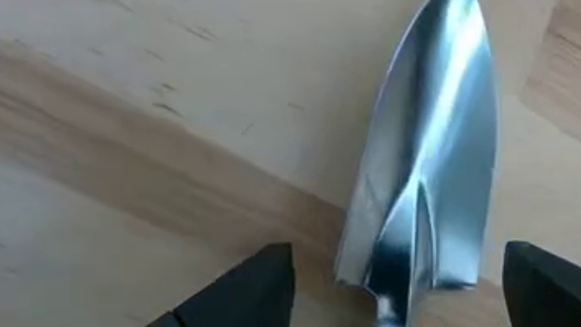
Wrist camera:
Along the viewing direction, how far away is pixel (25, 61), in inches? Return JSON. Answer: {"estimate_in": 4.0}
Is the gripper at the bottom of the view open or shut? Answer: Open
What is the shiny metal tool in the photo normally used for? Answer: Digging or scooping soil
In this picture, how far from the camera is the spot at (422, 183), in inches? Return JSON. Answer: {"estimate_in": 4.2}
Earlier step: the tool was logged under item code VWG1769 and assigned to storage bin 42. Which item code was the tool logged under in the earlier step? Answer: The tool was logged under item code VWG1769.
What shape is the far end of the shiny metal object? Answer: It narrows to a rounded point.
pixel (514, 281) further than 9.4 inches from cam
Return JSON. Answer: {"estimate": false}
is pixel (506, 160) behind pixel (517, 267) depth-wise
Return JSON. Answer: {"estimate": true}
